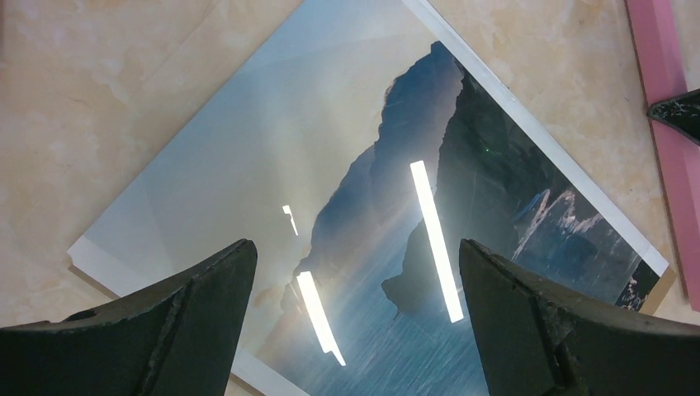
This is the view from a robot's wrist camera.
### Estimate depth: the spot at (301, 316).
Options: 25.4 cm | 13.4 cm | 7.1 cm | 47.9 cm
25.4 cm

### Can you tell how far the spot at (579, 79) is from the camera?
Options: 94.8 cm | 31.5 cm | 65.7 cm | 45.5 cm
31.5 cm

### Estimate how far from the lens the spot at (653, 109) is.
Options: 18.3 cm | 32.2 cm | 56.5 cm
32.2 cm

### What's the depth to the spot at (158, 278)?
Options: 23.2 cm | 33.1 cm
23.2 cm

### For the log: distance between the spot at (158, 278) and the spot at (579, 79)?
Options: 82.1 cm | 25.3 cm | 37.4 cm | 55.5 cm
37.4 cm

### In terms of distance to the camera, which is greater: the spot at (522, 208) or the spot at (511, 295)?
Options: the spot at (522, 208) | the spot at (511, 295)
the spot at (522, 208)

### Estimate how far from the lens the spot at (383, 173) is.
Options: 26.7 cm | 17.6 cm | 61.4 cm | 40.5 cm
26.7 cm

